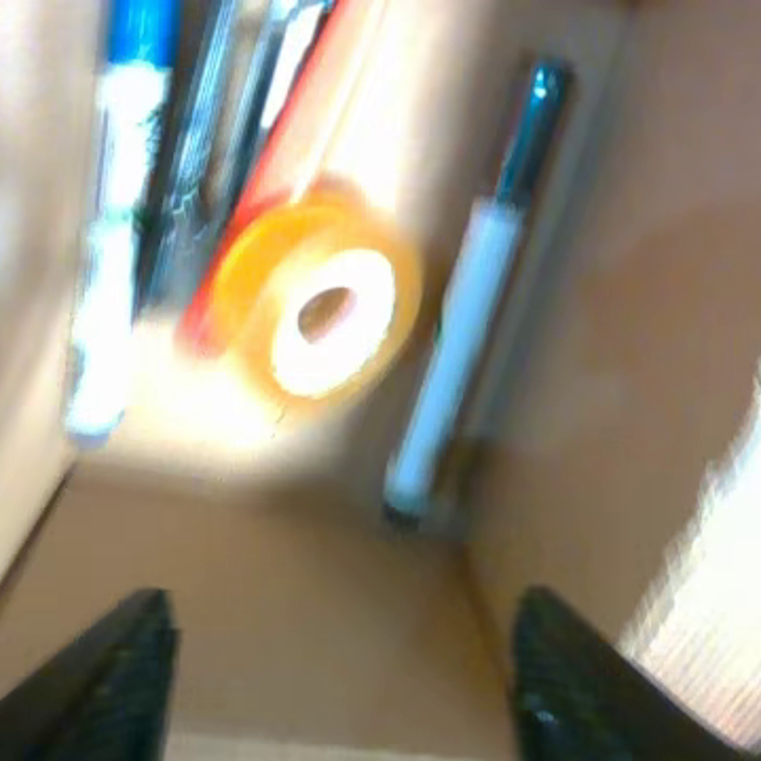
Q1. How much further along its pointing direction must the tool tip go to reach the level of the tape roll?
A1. It's 0.104 m.

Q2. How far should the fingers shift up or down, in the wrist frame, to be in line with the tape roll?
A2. Offset is 0.014 m up.

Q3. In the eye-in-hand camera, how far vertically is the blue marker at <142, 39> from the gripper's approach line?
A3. A correction of 0.074 m up.

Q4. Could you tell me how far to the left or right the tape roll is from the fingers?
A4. Maybe 0.004 m left.

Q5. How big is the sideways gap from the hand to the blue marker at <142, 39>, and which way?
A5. Roughly 0.044 m left.

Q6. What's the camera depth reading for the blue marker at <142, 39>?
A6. The blue marker at <142, 39> sits about 0.161 m away.

